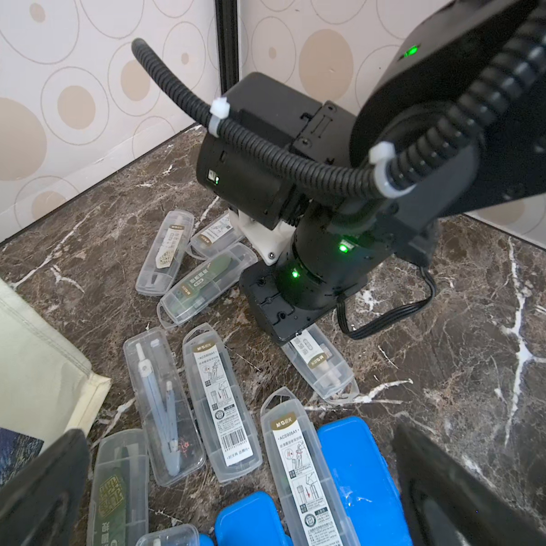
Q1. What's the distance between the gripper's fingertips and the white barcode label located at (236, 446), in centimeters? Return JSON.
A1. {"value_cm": 19.2}

